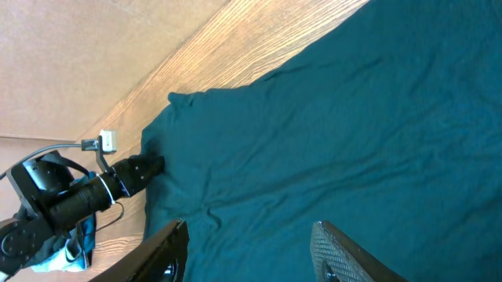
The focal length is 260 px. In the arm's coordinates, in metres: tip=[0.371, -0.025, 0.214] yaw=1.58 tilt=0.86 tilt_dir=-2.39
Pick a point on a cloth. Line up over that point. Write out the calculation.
Cloth: pixel (354, 142)
Where the gripper would land: (380, 201)
Gap right in the picture ≈ -0.022 m
Gap up in the picture ≈ 0.065 m
Picture right, in the arm's axes = (cos(yaw), sin(yaw)) = (cos(1.58), sin(1.58)) = (-0.009, 1.000)
Picture up, in the arm's axes = (-sin(yaw), cos(yaw)) = (-1.000, -0.009)
Move = gap right × picture right + gap up × picture up = -0.022 × (-0.009, 1.000) + 0.065 × (-1.000, -0.009) = (-0.065, -0.023) m
Goal = tip + move = (0.371, -0.025) + (-0.065, -0.023) = (0.306, -0.048) m
Distance to move = √((-0.065)² + (-0.023)²) = 0.069 m
Lined up to begin with (within 0.02 m)? 0.069 ≥ 0.02, so no
